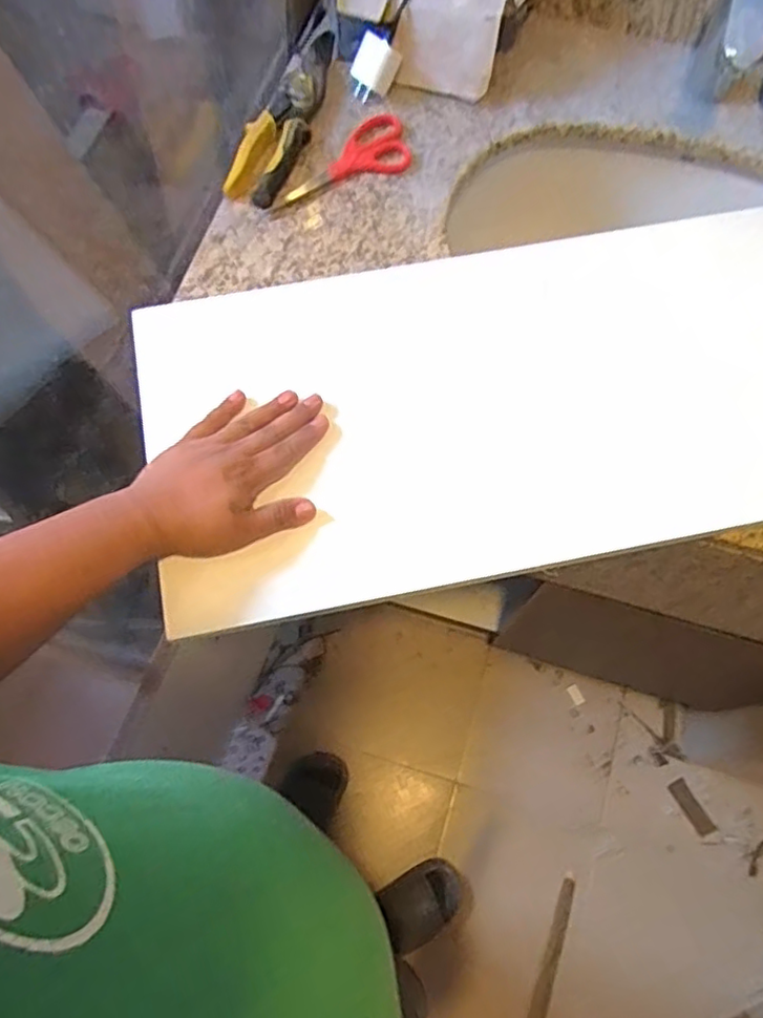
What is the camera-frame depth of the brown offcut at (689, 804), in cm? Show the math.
Opposite edges: (672, 780), (710, 836)
Physical size across the line of sight ≈ 13.7 cm
Size in the image = √((710 − 672)² + (836 − 780)²) = 68 px
Focal length ≈ 650 px
Distance = focal length × physical size ÷ size in the image = 650 × 13.7 ÷ 68 = 131.0 cm
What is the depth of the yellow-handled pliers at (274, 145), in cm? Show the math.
Opposite edges: (318, 63), (249, 202)
Physical size across the line of sight ≈ 16.1 cm
Size in the image = √((318 − 249)² + (202 − 63)²) = 155 px
Distance = focal length × physical size ÷ size in the image = 650 × 16.1 ÷ 155 = 67.5 cm
